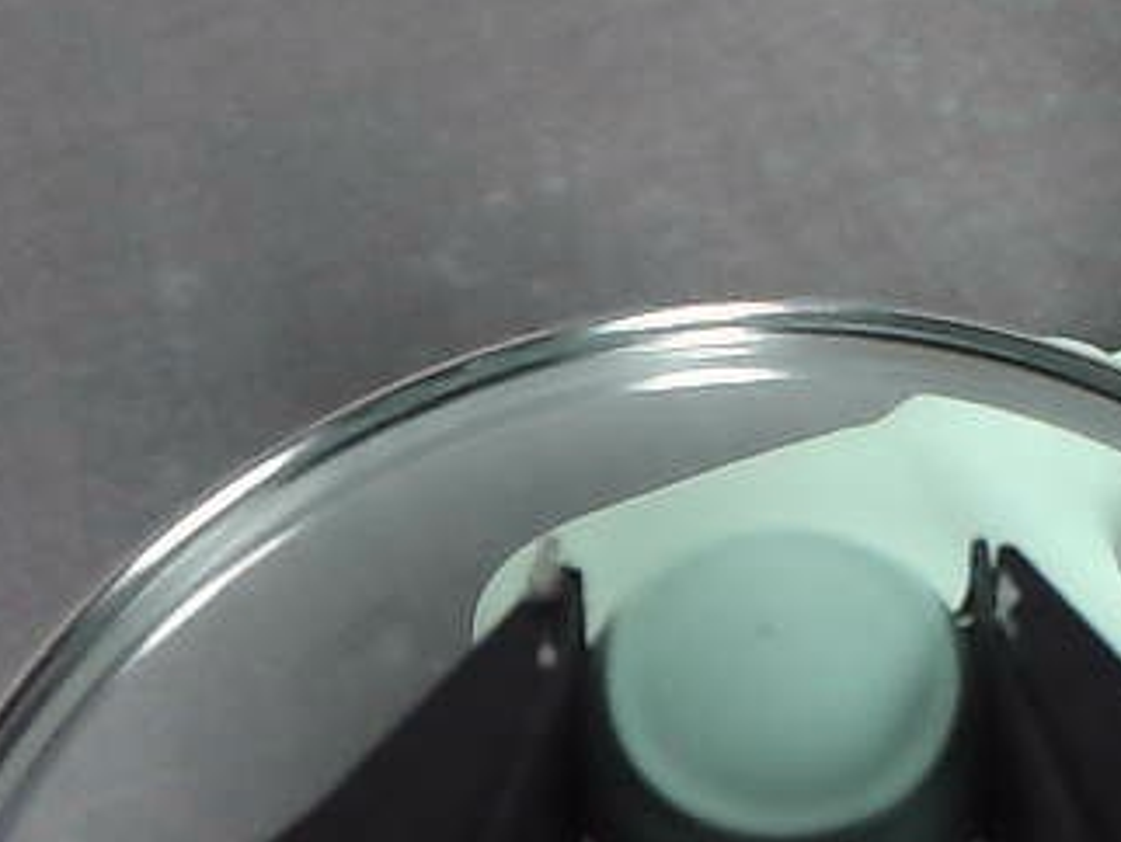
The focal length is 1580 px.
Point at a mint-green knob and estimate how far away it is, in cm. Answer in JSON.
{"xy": [781, 798], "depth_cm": 10.4}
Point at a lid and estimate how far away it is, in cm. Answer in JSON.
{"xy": [875, 433], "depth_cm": 18.5}
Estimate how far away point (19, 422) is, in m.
0.457
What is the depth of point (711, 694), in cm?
11.0
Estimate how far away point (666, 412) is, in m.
0.187
